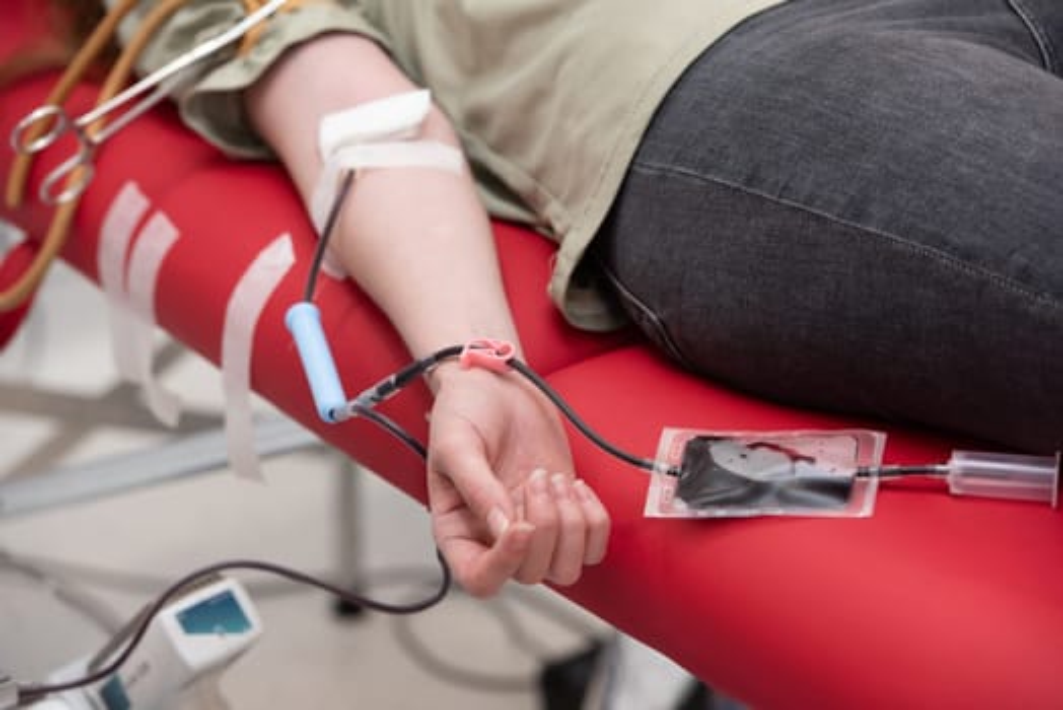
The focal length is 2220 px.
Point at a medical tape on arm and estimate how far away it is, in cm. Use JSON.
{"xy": [376, 147], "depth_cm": 126.8}
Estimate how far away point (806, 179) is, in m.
1.09
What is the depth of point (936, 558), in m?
1.01
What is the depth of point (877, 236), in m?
1.06
